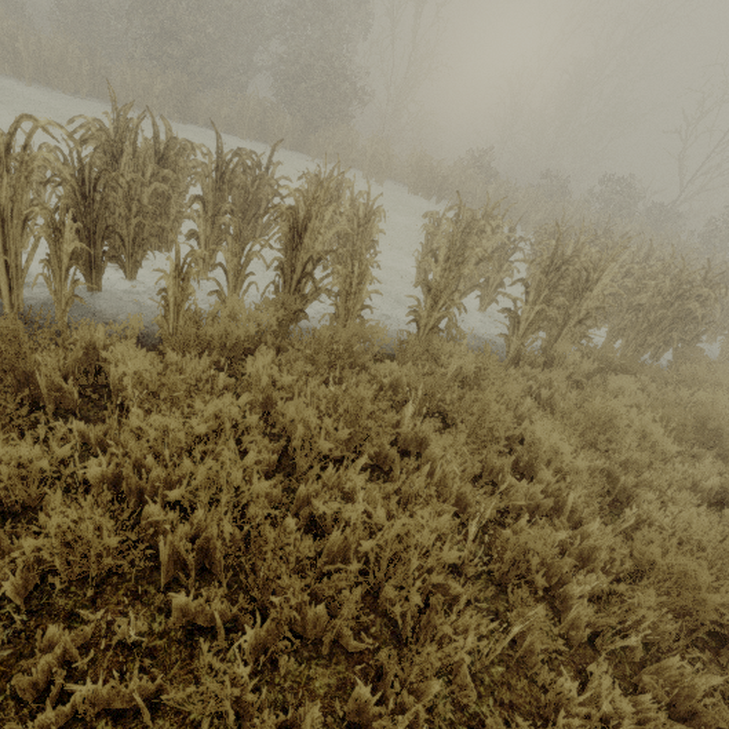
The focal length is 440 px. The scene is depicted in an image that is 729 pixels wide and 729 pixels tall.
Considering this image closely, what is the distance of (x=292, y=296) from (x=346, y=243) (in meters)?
2.84

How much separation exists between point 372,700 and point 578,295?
20.7 feet

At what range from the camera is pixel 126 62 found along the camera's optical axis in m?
19.0

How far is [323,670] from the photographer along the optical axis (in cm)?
228

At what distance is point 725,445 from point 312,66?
22593 mm

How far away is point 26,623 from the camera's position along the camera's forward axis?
2.13 m

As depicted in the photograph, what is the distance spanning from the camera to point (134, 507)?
9.38 ft

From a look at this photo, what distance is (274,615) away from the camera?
88.3 inches

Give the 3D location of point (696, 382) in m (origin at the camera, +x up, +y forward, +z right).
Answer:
(-0.30, 7.11, 5.16)

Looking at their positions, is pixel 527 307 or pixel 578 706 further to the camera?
pixel 527 307

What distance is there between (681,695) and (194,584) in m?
3.10

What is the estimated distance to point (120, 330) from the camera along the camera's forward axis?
4278 mm

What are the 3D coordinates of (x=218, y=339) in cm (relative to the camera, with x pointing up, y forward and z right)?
(24, 433, -145)

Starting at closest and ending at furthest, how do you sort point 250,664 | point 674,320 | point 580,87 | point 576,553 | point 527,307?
1. point 250,664
2. point 576,553
3. point 527,307
4. point 674,320
5. point 580,87

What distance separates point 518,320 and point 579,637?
4.54 m

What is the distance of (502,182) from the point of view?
2043 cm

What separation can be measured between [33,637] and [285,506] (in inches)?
63.4

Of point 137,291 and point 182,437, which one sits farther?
point 137,291

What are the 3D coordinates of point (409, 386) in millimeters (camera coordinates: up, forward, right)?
(-258, 4926, 497)

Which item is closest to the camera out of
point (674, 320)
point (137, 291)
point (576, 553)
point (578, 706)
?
point (578, 706)

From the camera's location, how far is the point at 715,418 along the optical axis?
587 cm

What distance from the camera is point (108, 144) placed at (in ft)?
17.9
